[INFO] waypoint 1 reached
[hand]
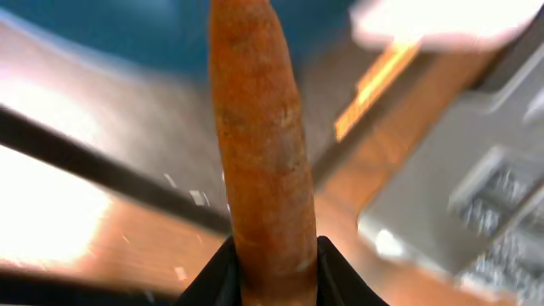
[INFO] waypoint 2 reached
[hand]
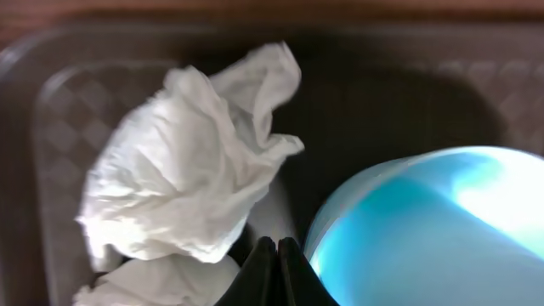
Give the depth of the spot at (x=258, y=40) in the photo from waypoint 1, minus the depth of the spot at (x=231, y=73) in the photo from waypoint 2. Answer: -4.6 centimeters
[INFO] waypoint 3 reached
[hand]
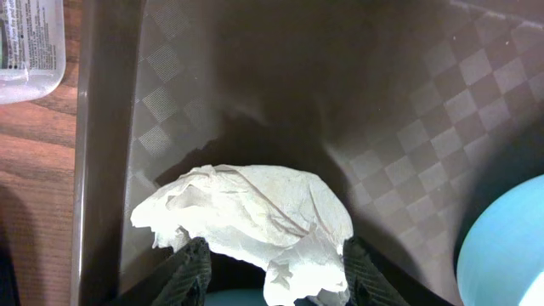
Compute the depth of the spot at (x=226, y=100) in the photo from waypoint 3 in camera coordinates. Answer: 12.3 centimeters
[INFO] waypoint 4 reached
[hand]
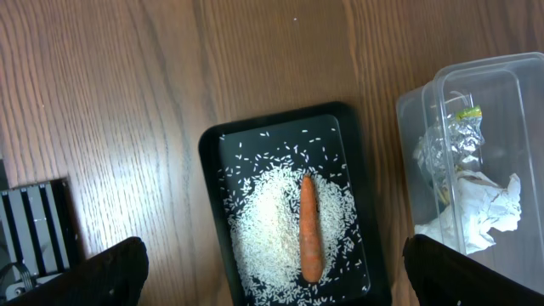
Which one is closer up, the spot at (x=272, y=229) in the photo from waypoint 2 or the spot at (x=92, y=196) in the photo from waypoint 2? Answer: The spot at (x=92, y=196) in the photo from waypoint 2
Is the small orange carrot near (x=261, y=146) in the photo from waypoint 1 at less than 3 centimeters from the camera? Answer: No
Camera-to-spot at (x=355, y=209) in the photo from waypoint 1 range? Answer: 28.8 centimeters
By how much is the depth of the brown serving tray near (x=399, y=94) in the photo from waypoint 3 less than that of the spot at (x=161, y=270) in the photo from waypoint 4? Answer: 22.5 centimeters
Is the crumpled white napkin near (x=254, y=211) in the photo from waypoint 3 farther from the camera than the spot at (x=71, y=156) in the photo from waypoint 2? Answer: No
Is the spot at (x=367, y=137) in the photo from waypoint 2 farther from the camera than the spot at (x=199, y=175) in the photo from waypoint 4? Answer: No
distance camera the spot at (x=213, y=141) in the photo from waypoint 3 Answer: 12.8 centimeters
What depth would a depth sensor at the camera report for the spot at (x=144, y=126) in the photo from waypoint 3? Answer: 12.5 centimeters
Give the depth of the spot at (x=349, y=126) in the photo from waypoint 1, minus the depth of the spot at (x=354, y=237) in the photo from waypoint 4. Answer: -14.0 centimeters
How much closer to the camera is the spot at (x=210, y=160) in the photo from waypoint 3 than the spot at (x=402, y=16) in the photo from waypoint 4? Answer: 24.4 centimeters
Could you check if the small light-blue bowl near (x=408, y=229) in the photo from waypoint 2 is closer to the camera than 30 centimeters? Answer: Yes
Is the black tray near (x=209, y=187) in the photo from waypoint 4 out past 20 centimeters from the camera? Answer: Yes
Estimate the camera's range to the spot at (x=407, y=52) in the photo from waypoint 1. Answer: 21.5 centimeters
